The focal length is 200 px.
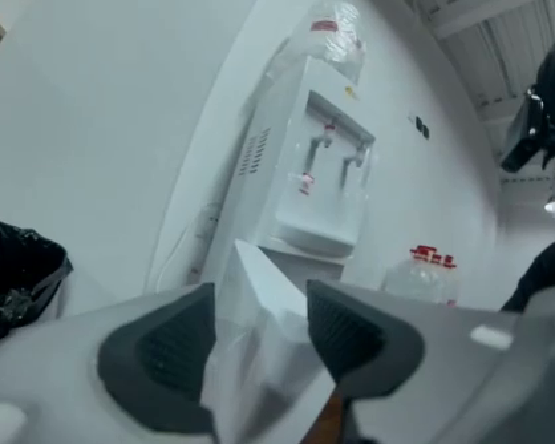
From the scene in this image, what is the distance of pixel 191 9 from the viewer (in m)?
0.264

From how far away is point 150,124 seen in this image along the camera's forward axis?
283 mm

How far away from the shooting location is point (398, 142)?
102.7 cm

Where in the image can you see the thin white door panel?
(266, 380)

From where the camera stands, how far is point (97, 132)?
238 mm

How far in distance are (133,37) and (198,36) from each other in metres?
0.137

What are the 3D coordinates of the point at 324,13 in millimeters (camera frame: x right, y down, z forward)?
(188, -680, 455)

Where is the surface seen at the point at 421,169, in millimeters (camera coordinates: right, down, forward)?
(969, -312, 1181)

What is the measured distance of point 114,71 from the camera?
0.744 ft

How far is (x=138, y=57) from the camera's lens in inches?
9.54

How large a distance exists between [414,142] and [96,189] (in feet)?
5.088

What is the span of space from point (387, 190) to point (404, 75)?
879mm

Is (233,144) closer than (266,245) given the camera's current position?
No

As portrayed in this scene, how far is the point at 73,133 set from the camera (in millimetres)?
215

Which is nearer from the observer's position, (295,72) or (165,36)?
(165,36)

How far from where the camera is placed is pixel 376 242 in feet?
3.269

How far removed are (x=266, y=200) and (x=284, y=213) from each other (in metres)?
0.069
